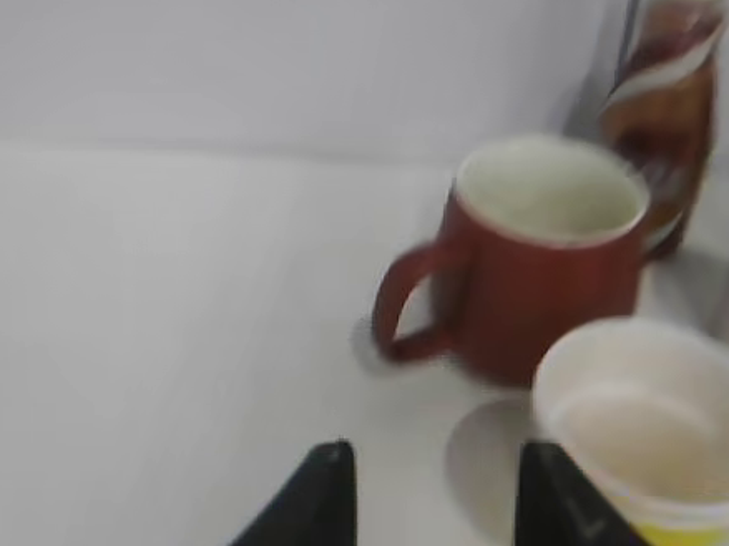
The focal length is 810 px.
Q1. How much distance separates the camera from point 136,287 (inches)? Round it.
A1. It's roughly 16 in from the lens.

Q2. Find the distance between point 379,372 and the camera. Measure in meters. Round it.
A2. The camera is 0.35 m from point 379,372.

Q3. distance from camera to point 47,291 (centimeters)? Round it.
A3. Roughly 39 cm.

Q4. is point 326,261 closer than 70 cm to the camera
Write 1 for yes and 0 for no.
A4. 1

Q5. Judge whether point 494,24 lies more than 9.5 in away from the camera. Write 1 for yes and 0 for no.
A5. 1

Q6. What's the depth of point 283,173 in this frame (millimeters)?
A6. About 478 mm.

